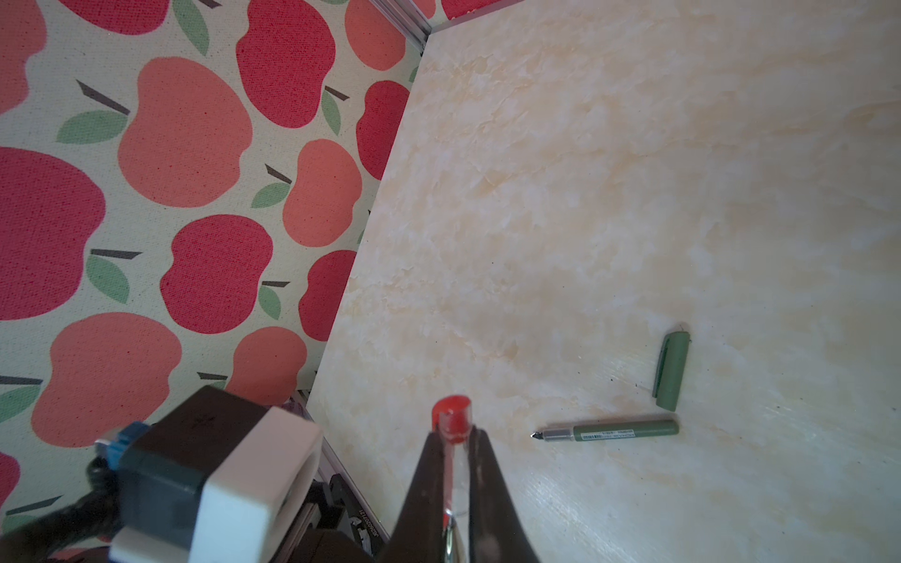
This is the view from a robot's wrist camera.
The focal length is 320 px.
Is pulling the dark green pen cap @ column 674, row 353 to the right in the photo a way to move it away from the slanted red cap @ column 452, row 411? yes
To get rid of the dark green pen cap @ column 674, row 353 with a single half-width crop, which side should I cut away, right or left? right
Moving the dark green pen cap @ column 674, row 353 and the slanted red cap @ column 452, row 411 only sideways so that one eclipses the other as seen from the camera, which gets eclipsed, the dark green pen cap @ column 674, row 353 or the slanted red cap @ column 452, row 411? the dark green pen cap
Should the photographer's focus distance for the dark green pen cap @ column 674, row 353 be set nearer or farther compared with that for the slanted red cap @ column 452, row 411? farther
